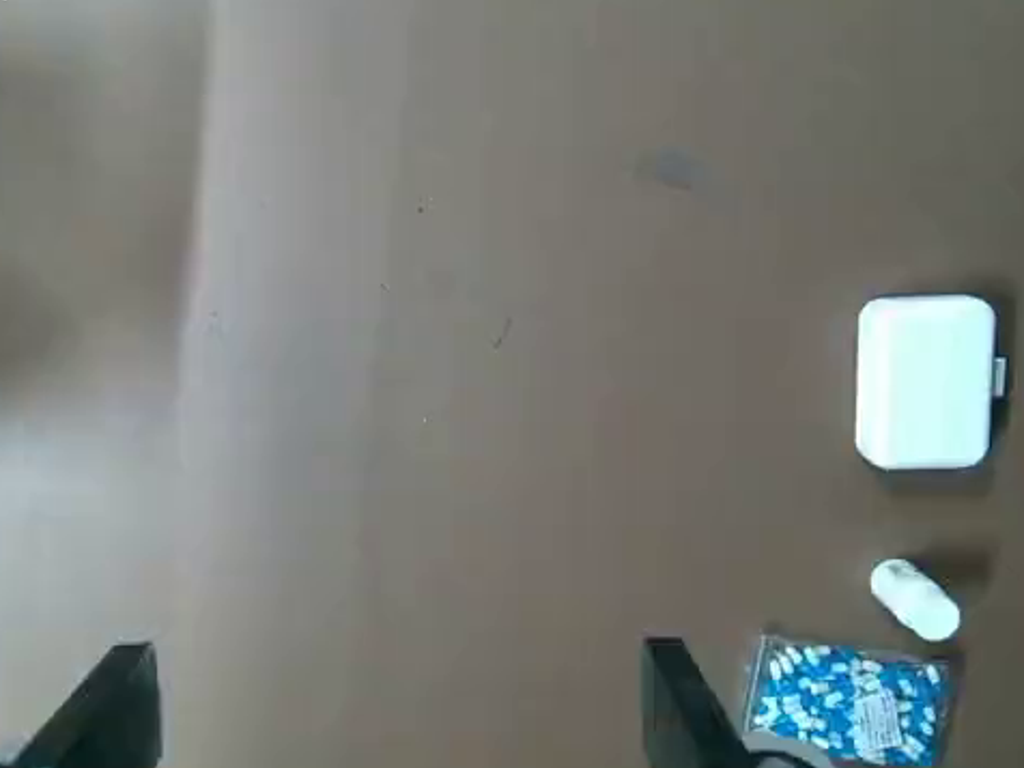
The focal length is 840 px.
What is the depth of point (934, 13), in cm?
51.2
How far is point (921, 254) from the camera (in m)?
0.54
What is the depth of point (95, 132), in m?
0.54
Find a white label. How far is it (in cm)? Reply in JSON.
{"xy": [876, 708], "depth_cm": 57.3}
